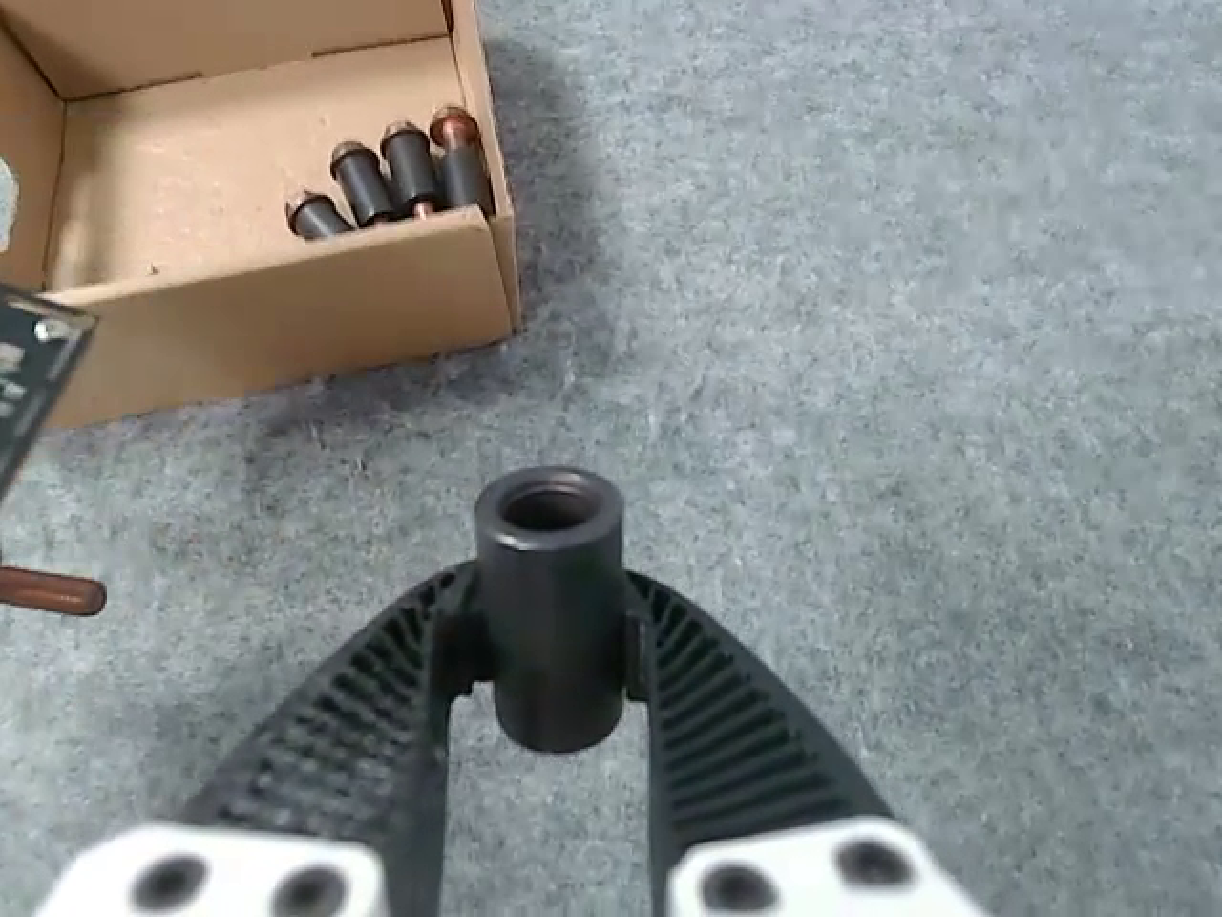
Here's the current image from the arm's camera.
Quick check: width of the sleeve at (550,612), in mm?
19 millimeters wide.

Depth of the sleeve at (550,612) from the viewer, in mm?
114 millimeters, roughly.

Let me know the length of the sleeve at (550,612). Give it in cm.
Estimated 4.2 centimeters.

